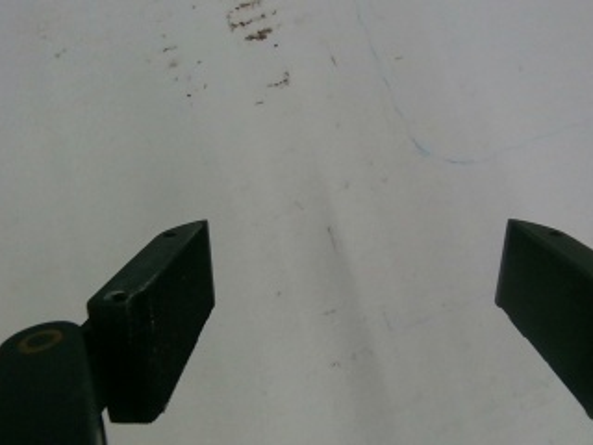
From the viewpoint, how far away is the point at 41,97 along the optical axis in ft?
0.795

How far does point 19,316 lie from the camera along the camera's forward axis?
22.3 centimetres

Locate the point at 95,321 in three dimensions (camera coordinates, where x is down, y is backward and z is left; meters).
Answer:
(0.016, -0.068, 0.033)

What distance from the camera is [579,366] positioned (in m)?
0.073

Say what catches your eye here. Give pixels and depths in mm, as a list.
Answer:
- bare white sheet [315, 139]: 232 mm

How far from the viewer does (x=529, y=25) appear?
239 mm

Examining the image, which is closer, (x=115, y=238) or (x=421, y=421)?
(x=421, y=421)

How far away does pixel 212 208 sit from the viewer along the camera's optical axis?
0.749ft

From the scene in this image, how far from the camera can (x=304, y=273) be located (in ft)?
0.725

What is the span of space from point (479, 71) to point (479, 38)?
0.022 meters

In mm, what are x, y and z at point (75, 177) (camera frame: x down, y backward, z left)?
(-26, -234, 125)

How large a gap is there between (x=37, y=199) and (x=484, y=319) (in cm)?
25.7

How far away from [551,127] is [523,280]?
0.185 metres

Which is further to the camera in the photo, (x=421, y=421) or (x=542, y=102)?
(x=542, y=102)

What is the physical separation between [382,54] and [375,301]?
145 millimetres

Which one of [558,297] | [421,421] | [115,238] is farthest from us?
[115,238]

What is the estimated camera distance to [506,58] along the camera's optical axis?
23.6 cm

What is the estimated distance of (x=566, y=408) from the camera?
0.676 feet
